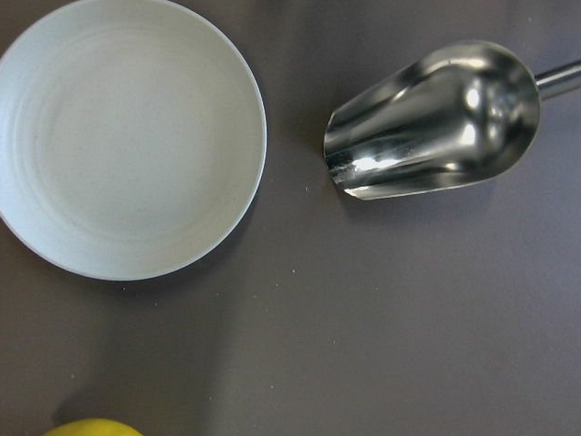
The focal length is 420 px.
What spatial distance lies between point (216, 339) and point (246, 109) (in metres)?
0.177

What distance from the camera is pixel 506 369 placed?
32.9 centimetres

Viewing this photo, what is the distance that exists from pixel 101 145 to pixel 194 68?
0.092m

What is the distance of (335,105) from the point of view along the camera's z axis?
0.332 meters

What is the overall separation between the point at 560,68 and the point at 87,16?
1.112ft

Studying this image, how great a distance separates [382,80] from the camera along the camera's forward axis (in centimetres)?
30.7

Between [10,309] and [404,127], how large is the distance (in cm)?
32.1

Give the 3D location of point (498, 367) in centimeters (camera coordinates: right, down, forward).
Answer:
(16.1, 11.6, 32.9)

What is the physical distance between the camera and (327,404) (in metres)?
0.322

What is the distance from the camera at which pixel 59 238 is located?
309 mm

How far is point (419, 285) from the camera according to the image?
32.8 cm

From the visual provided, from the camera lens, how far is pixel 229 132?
0.327m

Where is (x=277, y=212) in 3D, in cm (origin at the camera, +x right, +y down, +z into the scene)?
(-1.0, -0.4, 32.7)

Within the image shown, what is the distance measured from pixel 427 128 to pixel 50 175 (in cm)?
28.1

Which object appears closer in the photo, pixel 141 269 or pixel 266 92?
pixel 141 269

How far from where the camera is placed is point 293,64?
332mm

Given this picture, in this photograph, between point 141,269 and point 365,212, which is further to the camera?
point 365,212

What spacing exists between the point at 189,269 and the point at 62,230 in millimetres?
96

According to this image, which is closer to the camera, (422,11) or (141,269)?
(141,269)

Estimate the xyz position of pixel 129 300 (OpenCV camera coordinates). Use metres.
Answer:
(-0.121, 0.062, 0.320)

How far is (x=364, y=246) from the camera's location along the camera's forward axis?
0.328m
